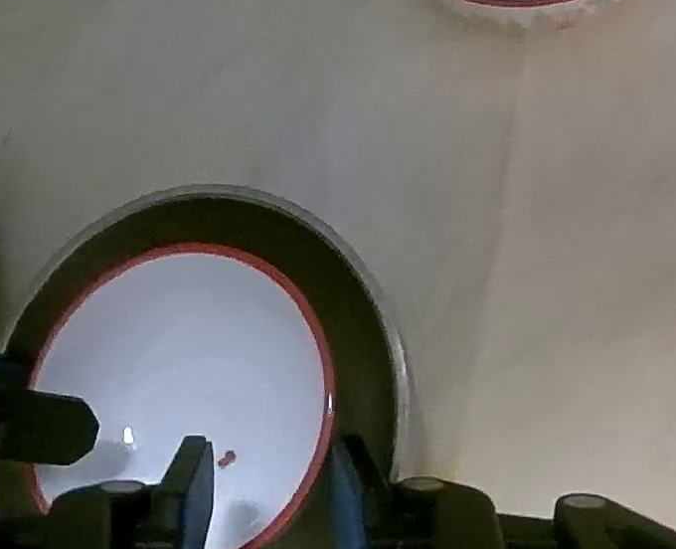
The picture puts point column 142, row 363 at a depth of 0.174m.
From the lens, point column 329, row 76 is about 0.246m away.
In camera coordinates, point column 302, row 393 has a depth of 0.150m.
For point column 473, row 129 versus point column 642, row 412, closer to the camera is point column 642, row 412.
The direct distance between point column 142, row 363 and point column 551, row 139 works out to 0.130m.
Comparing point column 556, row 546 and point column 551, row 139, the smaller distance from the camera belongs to point column 556, row 546.
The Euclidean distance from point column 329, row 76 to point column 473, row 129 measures 0.056m.
